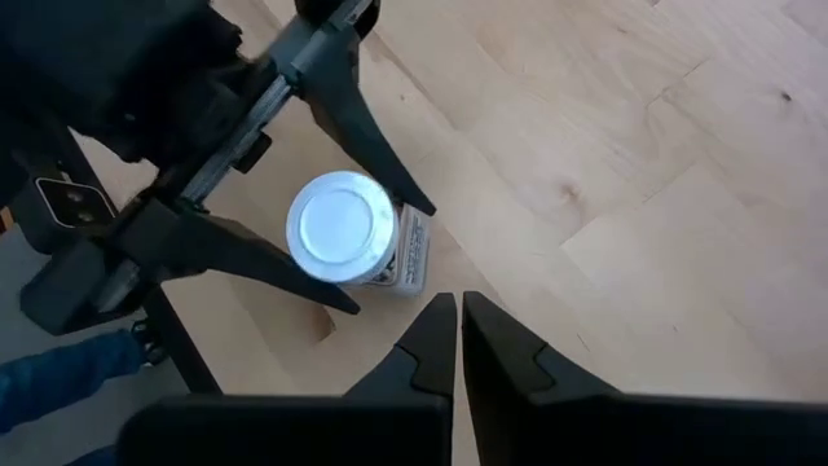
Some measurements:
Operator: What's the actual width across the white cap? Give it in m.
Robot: 0.047 m
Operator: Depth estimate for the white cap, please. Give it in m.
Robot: 0.169 m
